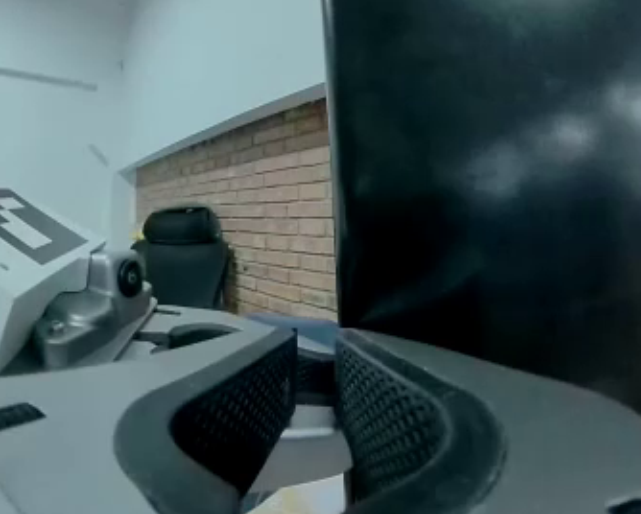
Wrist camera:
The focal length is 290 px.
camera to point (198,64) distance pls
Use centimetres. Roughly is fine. roughly 107 cm
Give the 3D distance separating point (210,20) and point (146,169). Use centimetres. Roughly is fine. roughly 131 cm
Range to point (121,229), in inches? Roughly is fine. roughly 83 in
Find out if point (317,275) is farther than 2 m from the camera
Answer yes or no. no
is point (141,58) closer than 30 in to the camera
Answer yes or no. no
